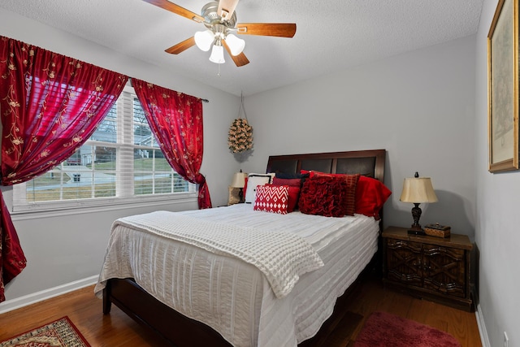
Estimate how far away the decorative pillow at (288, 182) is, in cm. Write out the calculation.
Edges: (272, 180), (301, 183)
Physical span ≈ 35.1 cm
Span in the image = √((301 − 272)² + (183 − 180)²) = 29 px
Focal length ≈ 240 px
Depth = focal length × physical span ÷ span in the image = 240 × 35.1 ÷ 29 = 290.5 cm
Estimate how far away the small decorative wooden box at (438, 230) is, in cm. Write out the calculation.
Edges: (423, 227), (450, 232)
Physical span ≈ 27.0 cm
Span in the image = √((450 − 423)² + (232 − 227)²) = 27 px
Depth = focal length × physical span ÷ span in the image = 240 × 27.0 ÷ 27 = 240.0 cm
